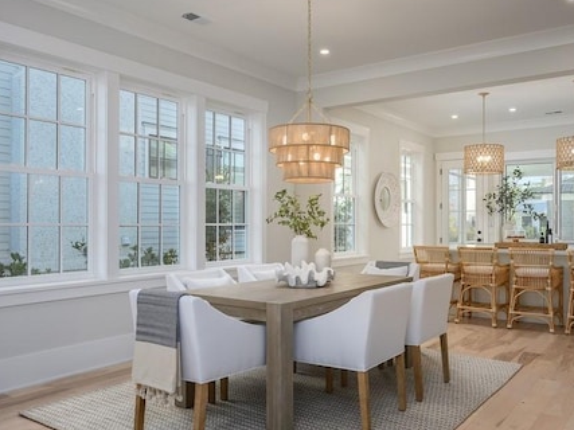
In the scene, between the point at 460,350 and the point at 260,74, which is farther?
the point at 260,74

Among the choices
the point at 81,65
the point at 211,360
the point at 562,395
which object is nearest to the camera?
the point at 211,360

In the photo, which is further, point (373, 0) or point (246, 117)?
point (246, 117)

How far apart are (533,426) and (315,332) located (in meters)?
1.33

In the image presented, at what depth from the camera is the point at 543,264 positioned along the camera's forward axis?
5.43 metres

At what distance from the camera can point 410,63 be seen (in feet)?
17.3

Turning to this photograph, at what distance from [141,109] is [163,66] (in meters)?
0.42

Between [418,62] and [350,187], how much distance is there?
2.26 m

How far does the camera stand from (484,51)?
4.82 metres

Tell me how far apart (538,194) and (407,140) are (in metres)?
2.30

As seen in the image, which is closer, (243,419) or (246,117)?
(243,419)

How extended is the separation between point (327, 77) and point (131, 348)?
350 cm

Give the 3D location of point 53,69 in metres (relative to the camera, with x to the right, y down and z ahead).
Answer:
(-1.74, -1.09, 4.07)

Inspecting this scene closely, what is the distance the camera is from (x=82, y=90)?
4.27m

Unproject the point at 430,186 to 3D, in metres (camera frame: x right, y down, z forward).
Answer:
(2.52, -0.51, 9.09)

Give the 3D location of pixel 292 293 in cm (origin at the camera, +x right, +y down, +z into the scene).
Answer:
(4, 47, 316)

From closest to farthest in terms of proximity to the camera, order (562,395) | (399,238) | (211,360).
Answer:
(211,360) < (562,395) < (399,238)

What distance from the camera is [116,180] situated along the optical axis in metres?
4.35

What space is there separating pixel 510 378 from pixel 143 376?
2597 mm

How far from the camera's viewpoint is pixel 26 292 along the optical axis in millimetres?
3760

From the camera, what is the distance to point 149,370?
2.69m

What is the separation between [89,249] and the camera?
4284 mm

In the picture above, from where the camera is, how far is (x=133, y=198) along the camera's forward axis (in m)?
4.59
